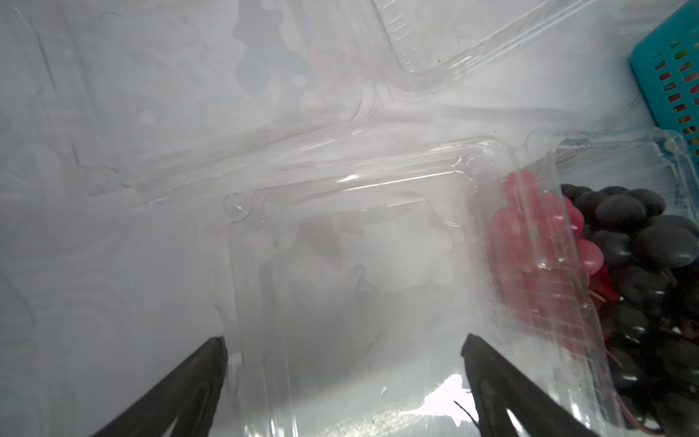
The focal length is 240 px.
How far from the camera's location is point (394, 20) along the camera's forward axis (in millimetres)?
165

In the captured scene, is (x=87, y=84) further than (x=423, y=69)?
No

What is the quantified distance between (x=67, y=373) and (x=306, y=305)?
0.288ft

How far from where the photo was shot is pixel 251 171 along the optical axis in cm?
12.0

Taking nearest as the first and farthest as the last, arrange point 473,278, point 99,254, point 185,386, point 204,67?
point 185,386
point 99,254
point 204,67
point 473,278

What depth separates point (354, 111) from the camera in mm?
144

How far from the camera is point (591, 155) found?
20.8 cm

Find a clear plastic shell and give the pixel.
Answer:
(340, 234)

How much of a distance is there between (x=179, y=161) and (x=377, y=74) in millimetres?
119

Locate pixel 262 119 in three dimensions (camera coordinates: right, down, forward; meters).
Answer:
(-0.043, -0.045, 0.126)

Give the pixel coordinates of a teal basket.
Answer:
(665, 75)

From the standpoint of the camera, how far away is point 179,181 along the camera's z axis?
0.110 meters

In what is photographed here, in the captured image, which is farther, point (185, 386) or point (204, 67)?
point (204, 67)

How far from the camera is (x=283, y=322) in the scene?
0.113 metres

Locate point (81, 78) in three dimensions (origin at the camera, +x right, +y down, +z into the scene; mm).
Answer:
(-114, -54, 105)

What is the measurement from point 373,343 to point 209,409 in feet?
0.239

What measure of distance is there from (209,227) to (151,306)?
3.6 cm

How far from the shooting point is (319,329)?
11.8 cm

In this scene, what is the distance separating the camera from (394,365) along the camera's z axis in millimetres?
126
